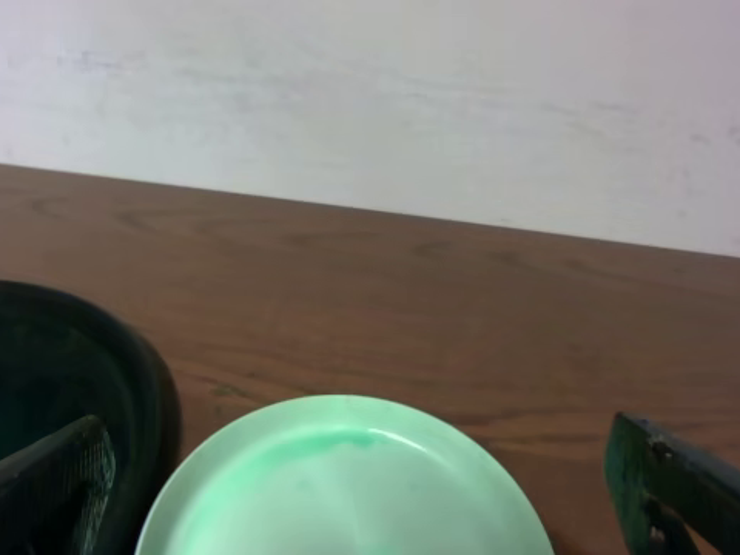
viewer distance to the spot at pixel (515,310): 46.0 centimetres
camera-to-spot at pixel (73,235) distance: 49.8 centimetres
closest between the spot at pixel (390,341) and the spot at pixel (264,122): The spot at pixel (390,341)
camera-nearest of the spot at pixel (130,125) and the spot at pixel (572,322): The spot at pixel (572,322)
